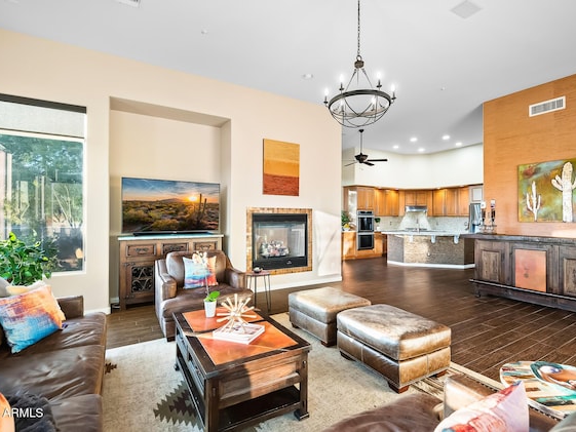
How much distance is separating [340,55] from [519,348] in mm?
4065

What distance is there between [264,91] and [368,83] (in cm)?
181

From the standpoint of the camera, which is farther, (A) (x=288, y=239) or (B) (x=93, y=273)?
(A) (x=288, y=239)

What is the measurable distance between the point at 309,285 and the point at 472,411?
486 centimetres

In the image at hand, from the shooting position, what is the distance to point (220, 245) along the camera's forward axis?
4975 mm

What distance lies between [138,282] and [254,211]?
6.81 feet

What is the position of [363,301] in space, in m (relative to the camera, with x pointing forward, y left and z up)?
(3.15, -0.81, -0.90)

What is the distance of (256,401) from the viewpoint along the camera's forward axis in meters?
1.95

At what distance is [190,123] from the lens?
17.6 ft

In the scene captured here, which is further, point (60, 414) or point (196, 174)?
point (196, 174)

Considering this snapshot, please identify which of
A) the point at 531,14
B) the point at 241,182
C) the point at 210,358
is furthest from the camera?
the point at 241,182

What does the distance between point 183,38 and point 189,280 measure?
3025 millimetres

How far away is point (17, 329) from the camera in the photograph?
2.08 m

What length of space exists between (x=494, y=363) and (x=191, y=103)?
5.10 m

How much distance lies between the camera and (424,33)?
3547 millimetres

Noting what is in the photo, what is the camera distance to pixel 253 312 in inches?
103

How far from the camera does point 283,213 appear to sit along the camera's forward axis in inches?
219

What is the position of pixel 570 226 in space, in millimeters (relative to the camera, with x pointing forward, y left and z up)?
(4447, -4360, -158)

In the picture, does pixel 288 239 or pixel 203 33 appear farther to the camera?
pixel 288 239

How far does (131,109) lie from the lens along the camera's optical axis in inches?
187

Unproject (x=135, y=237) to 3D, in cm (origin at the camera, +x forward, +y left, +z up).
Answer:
(444, 221, -31)

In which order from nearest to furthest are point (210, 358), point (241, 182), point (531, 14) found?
point (210, 358) → point (531, 14) → point (241, 182)

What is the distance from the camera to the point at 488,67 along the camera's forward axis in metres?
4.28
